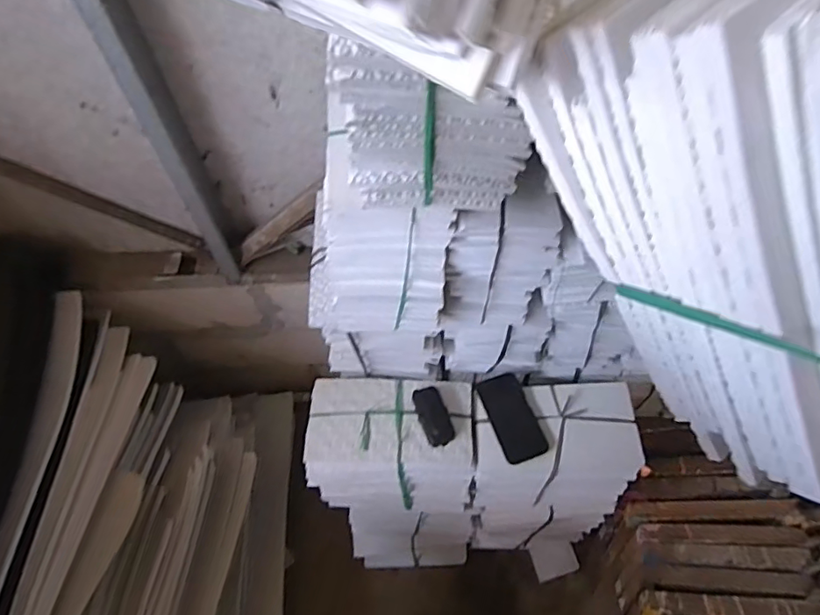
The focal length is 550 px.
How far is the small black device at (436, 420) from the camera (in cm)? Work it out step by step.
Edges: (420, 388), (446, 445)
Actual size: about 11.2 cm
Apparent size = sqrt((446 - 420)^2 + (445 - 388)^2) = 63 px
Distance = focal length * actual size / apparent size = 550 * 11.2 / 63 = 97.8 cm
